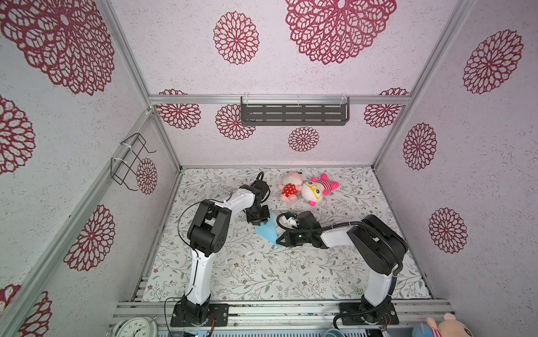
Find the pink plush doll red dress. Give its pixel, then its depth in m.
(292, 182), 1.082 m
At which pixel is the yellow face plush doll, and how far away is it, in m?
(313, 190), 1.025 m
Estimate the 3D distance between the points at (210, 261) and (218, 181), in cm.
64.8
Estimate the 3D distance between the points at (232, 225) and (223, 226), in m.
0.447
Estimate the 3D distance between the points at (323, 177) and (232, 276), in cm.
66.2
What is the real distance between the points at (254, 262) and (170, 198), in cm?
61.2
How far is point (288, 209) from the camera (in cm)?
105.6
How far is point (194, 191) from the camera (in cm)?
112.7
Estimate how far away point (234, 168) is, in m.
1.232
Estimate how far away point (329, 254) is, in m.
0.904
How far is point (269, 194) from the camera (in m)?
0.906
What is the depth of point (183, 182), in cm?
117.1
